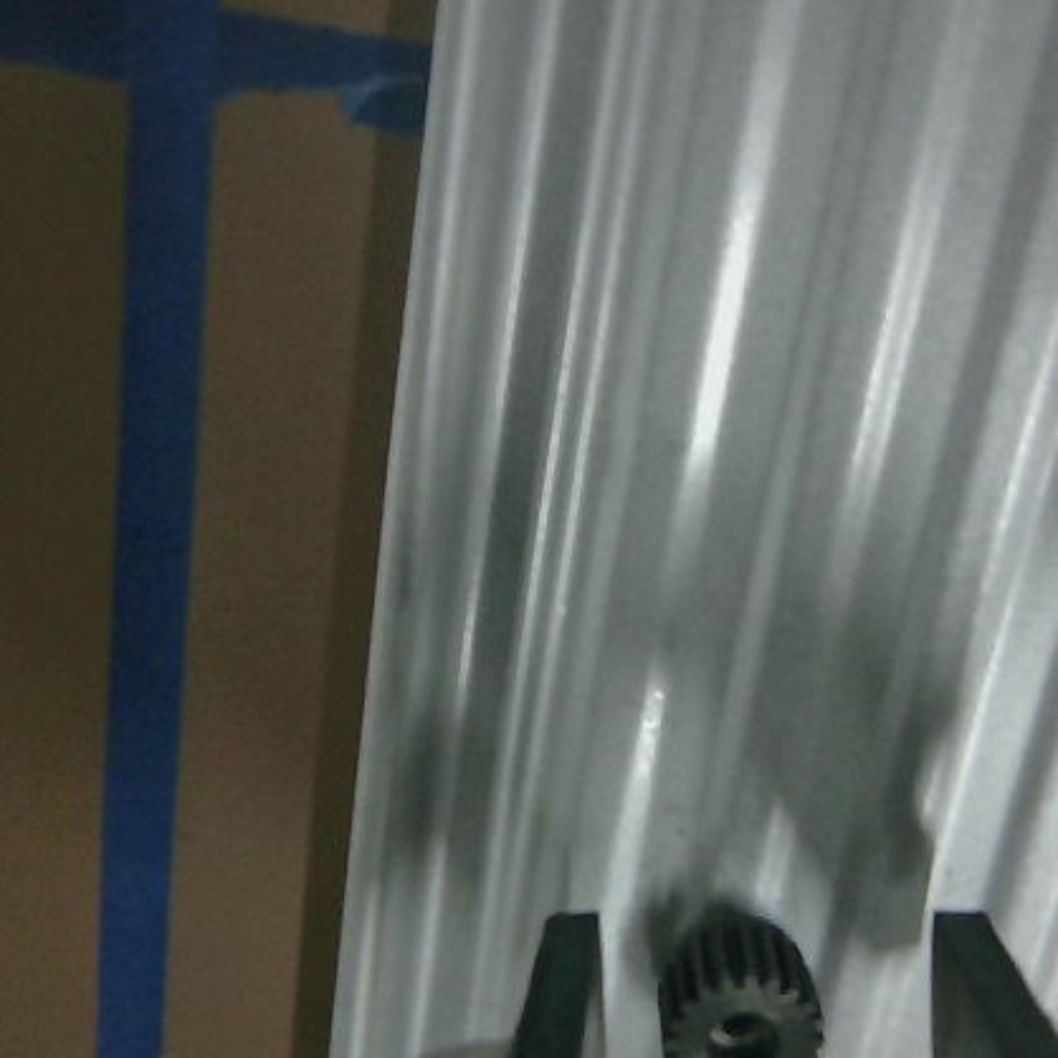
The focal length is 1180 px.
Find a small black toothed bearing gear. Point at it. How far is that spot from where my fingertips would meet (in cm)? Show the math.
Where the fingertips would meet: at (765, 980), depth ≈ 16.0 cm
Small black toothed bearing gear: at (742, 1023), depth ≈ 15.7 cm
Ahead = object depth - fingertip depth = 15.7 - 16.0 = -0.3 cm
Right of the fingertips ≈ -0.3 cm
Down from the fingertips ≈ 0.5 cm
Total distance = √(ahead² + right² + down²) = √((-0.3)² + (-0.3)² + 0.5²) = 0.7 cm
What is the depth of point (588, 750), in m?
0.15
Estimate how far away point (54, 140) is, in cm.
13.6
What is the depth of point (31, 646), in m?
0.15
